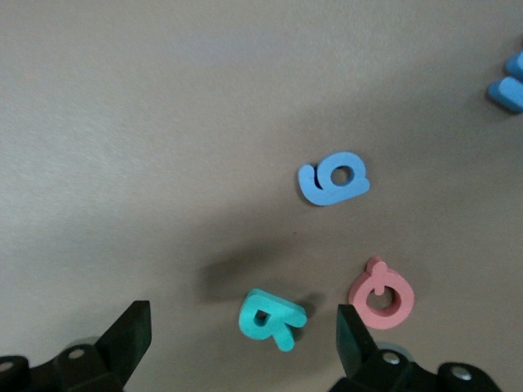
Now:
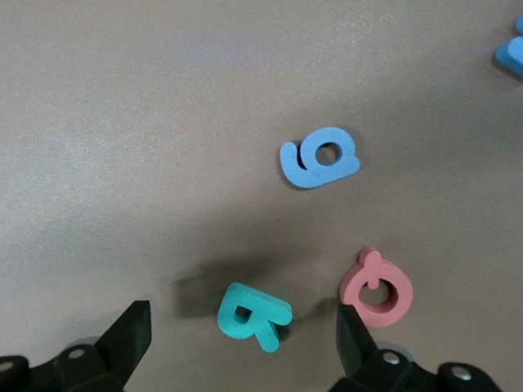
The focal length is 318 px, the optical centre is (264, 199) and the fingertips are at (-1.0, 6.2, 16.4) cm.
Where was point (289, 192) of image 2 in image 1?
[305, 208]
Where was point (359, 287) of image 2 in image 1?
[366, 293]
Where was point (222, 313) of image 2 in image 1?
[243, 316]
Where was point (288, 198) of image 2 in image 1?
[304, 213]
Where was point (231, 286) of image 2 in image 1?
[252, 292]
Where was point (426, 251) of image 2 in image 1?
[427, 262]
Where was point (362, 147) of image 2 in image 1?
[371, 169]
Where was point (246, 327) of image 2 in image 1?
[264, 329]
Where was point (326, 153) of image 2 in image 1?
[340, 175]
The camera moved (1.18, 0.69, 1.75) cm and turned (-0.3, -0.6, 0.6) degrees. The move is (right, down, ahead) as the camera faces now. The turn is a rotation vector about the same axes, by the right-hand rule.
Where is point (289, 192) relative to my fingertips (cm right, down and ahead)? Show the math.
In image 1: (305, 208)
Lens distortion: small
Corrected for the turn = (305, 208) rotated by (0.3, 0.6, -0.6) degrees = (308, 206)
Disparity in x = 308 − 289 = 19 px
Pixels from centre = 308 − 264 = 44 px
Depth = (focal length × move right − pixels from centre × move ahead) ÷ disparity = (318 × 1.18 − 44 × 1.75) ÷ 19 = (375.24 − 77) ÷ 19 = 298.24 ÷ 19 = 15.7 cm
Right of the camera = (x − centre x) × depth ÷ focal length = (289 − 264) × 15.7 ÷ 318 = 1.2 cm
Down from the camera = (y − centre y) × depth ÷ focal length = (192 − 199) × 15.7 ÷ 318 = -0.3 cm
Offset = (right, down, depth) − fingertips = (1.2, -0.3, 15.7) − (-1.0, 6.2, 16.4) = (2.2, -6.5, -0.7) cm
Between the fingers? no
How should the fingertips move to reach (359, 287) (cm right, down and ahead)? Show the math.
In image 1: (366, 293)
Lens distortion: small, but the point shifts too little to triangulate reliably
Estimated depth ≈ 15.0 cm
Right of the camera = (x − centre x) × depth ÷ focal length = (359 − 264) × 15.0 ÷ 318 = 4.5 cm
Down from the camera = (y − centre y) × depth ÷ focal length = (287 − 199) × 15.0 ÷ 318 = 4.2 cm
Offset = (right, down, depth) − fingertips = (4.5, 4.2, 15.0) − (-1.0, 6.2, 16.4) = (5.5, -2.0, -1.4) cm
Between the fingers? no
